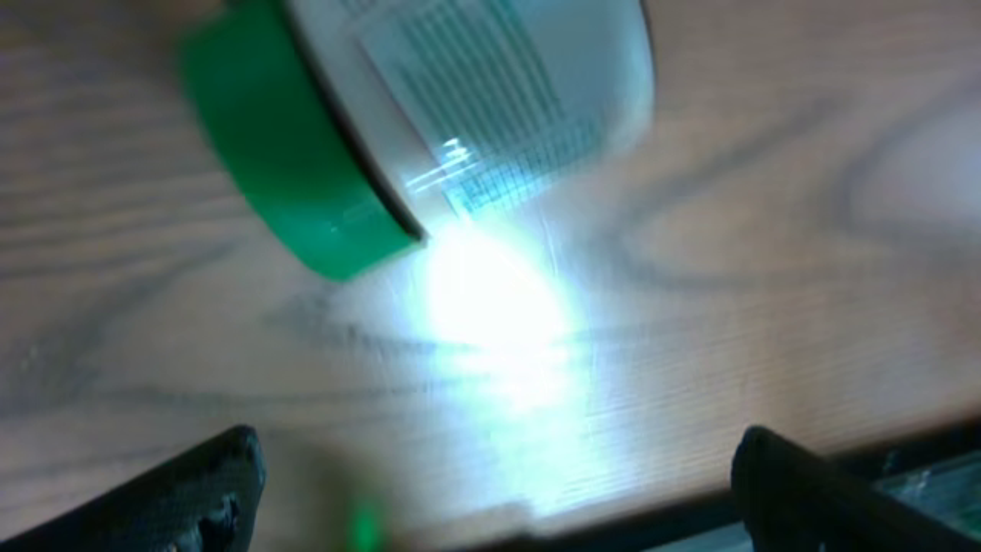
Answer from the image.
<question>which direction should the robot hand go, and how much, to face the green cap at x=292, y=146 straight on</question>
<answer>Go 1.4 inches to the left and 2.1 inches up.</answer>
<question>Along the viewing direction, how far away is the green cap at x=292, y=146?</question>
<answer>Looks like 3.5 inches.</answer>
